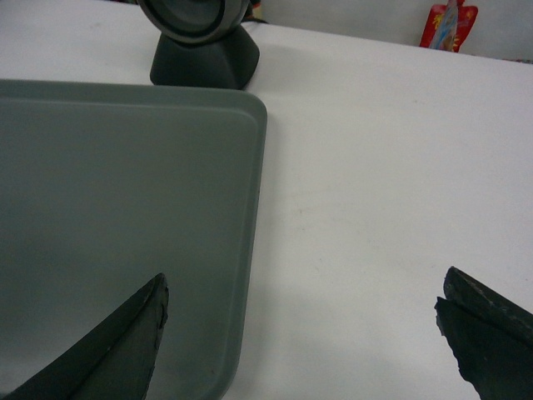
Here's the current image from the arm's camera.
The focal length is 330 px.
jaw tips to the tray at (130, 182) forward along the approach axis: 0.148 m
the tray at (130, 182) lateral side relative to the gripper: left
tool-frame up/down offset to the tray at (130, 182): 0.040 m down
